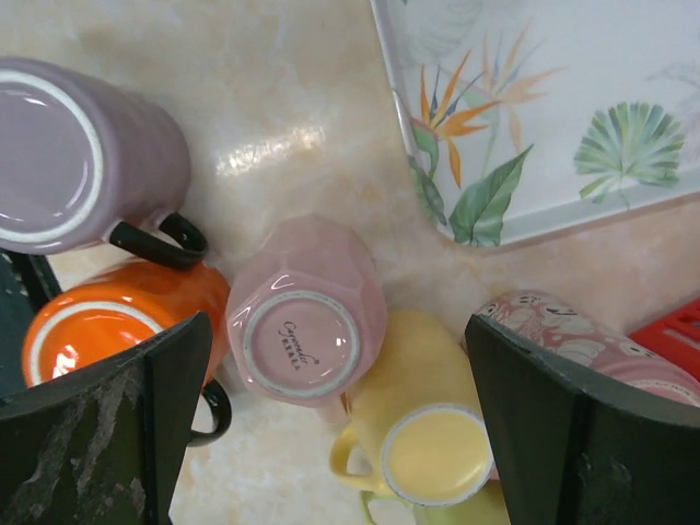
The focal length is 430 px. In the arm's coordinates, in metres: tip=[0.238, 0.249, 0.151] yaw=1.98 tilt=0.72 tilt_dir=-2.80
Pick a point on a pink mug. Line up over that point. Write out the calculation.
Pink mug: pixel (307, 306)
Spot straight below the gripper: (336, 307)
Error right in the image ≈ -0.011 m
Error up in the image ≈ 0.000 m
Image right, in the arm's axes = (cos(yaw), sin(yaw)) = (cos(1.98), sin(1.98)) = (-0.398, 0.917)
Image up, in the arm's axes = (-sin(yaw), cos(yaw)) = (-0.917, -0.398)
Move = error right * image right + error up * image up = -0.011 * (-0.398, 0.917) + 0.000 * (-0.917, -0.398) = (0.004, -0.010) m
Target = tip + move = (0.238, 0.249) + (0.004, -0.010) = (0.242, 0.239) m
Distance to move = sqrt(0.004^2 + (-0.010)^2) = 0.011 m
Lined up before the move (within 0.02 m)? 0.011 < 0.02, so yes
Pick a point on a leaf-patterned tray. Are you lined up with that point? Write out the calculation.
Leaf-patterned tray: pixel (550, 112)
Spot straight below the gripper: (336, 307)
Error right in the image ≈ 0.138 m
Error up in the image ≈ 0.098 m
Image right, in the arm's axes = (cos(yaw), sin(yaw)) = (cos(1.98), sin(1.98)) = (-0.398, 0.917)
Image up, in the arm's axes = (-sin(yaw), cos(yaw)) = (-0.917, -0.398)
Move = error right * image right + error up * image up = 0.138 * (-0.398, 0.917) + 0.098 * (-0.917, -0.398) = (-0.145, 0.088) m
Target = tip + move = (0.238, 0.249) + (-0.145, 0.088) = (0.093, 0.337) m
Distance to move = sqrt((-0.145)^2 + 0.088^2) = 0.170 m
Lined up (within 0.02 m)? 0.170 >= 0.02, so no
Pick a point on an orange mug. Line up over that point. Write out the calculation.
Orange mug: pixel (132, 301)
Spot straight below the gripper: (336, 307)
Error right in the image ≈ -0.092 m
Error up in the image ≈ -0.004 m
Image right, in the arm's axes = (cos(yaw), sin(yaw)) = (cos(1.98), sin(1.98)) = (-0.398, 0.917)
Image up, in the arm's axes = (-sin(yaw), cos(yaw)) = (-0.917, -0.398)
Move = error right * image right + error up * image up = -0.092 * (-0.398, 0.917) + (-0.004) * (-0.917, -0.398) = (0.040, -0.083) m
Target = tip + move = (0.238, 0.249) + (0.040, -0.083) = (0.278, 0.166) m
Distance to move = sqrt(0.040^2 + (-0.083)^2) = 0.092 m
Lined up before the move (within 0.02 m)? 0.092 >= 0.02, so no
